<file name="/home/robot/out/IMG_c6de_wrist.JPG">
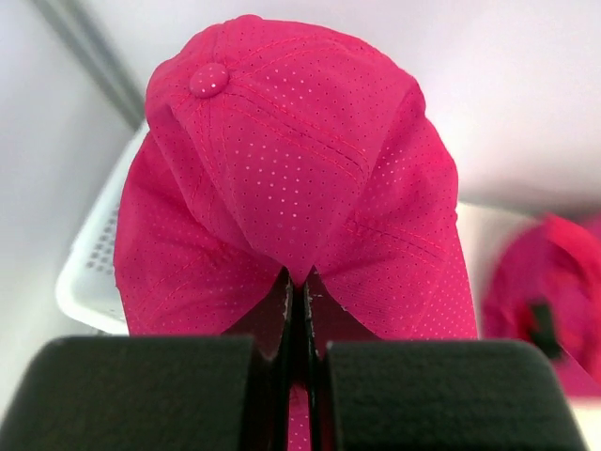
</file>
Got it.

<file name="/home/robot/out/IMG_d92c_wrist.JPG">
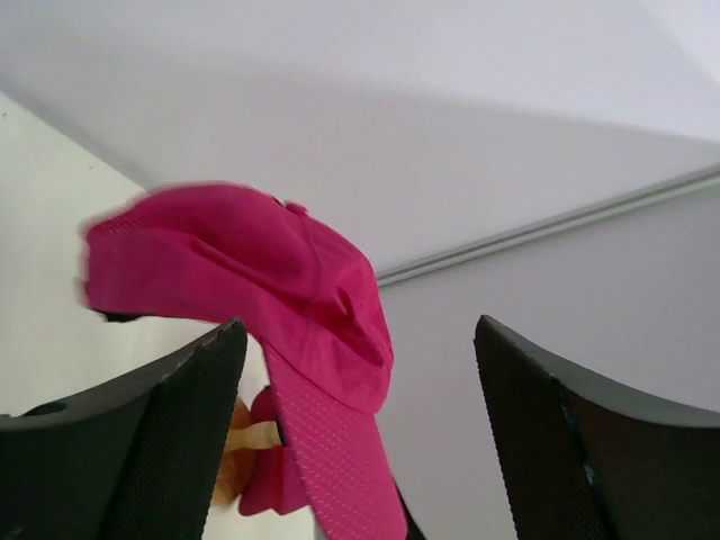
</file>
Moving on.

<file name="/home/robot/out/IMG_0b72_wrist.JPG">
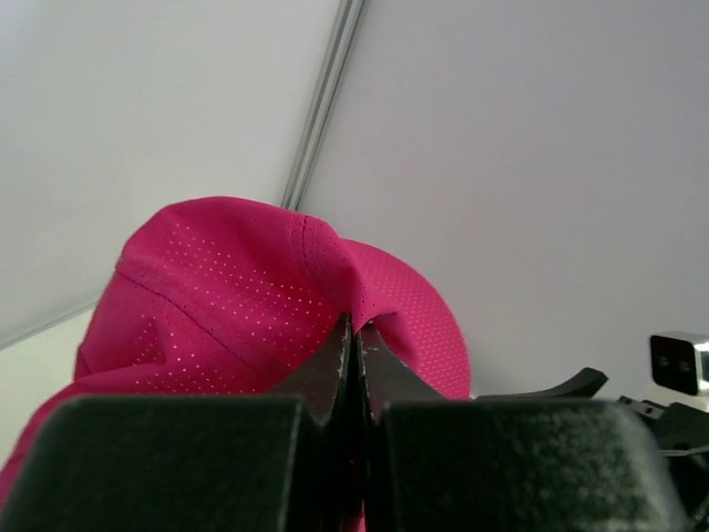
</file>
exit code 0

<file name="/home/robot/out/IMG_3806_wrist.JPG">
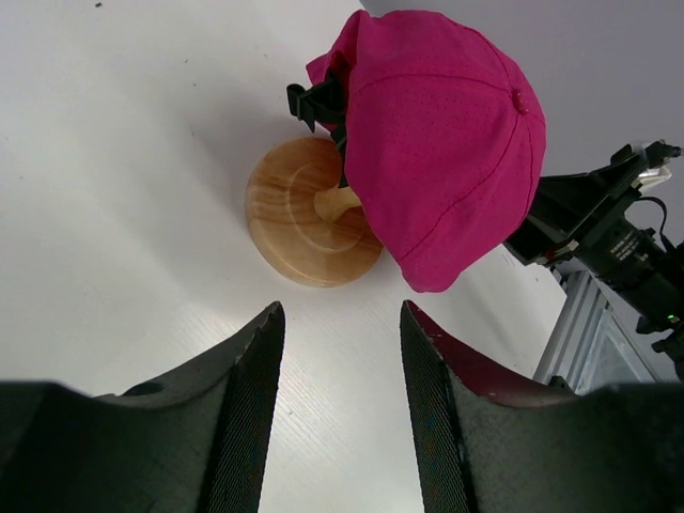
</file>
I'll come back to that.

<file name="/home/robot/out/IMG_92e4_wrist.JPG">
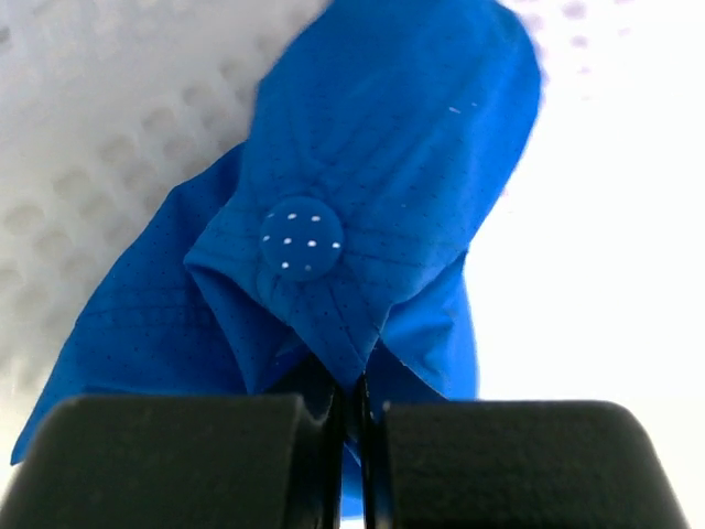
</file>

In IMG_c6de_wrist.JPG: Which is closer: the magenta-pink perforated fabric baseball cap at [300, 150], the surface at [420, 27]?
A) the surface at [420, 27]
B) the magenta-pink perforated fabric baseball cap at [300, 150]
B) the magenta-pink perforated fabric baseball cap at [300, 150]
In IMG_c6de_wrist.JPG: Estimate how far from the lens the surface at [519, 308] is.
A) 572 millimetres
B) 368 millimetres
B) 368 millimetres
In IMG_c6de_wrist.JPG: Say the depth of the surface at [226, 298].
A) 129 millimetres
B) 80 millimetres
A) 129 millimetres
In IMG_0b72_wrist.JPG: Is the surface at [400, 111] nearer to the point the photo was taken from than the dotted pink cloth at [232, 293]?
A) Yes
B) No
B) No
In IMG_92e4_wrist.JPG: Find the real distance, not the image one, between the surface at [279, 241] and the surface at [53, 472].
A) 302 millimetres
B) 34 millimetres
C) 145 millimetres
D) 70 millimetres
D) 70 millimetres
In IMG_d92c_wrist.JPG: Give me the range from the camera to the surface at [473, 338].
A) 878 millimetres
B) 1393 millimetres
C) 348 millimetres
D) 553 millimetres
A) 878 millimetres
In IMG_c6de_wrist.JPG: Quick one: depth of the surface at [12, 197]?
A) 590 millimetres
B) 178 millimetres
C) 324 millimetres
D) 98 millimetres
C) 324 millimetres
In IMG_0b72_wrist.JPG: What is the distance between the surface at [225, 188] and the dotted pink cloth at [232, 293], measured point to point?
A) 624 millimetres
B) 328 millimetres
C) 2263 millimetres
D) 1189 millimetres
A) 624 millimetres
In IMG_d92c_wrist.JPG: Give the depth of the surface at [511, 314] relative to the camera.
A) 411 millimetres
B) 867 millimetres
B) 867 millimetres
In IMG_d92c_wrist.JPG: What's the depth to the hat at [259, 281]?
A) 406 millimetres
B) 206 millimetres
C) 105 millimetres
B) 206 millimetres
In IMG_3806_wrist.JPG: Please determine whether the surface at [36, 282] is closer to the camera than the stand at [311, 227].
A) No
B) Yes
B) Yes
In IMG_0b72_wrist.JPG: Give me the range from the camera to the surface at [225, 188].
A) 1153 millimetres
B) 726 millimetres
B) 726 millimetres
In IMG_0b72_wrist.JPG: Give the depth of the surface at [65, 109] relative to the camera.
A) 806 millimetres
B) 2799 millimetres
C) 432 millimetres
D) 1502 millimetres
C) 432 millimetres
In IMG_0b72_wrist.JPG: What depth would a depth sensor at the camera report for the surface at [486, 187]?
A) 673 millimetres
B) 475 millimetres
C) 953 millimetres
A) 673 millimetres
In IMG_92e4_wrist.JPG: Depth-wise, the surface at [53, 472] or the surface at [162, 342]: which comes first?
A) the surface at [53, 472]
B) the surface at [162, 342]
A) the surface at [53, 472]
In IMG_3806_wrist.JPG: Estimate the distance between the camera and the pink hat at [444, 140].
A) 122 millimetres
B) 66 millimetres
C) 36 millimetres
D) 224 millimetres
D) 224 millimetres
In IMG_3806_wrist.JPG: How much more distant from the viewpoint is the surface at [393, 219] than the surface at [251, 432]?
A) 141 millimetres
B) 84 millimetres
A) 141 millimetres
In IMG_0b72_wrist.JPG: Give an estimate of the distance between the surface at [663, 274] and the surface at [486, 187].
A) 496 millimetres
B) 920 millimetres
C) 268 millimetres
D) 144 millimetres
C) 268 millimetres
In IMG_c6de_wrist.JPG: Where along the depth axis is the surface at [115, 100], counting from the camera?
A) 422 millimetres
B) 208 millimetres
A) 422 millimetres
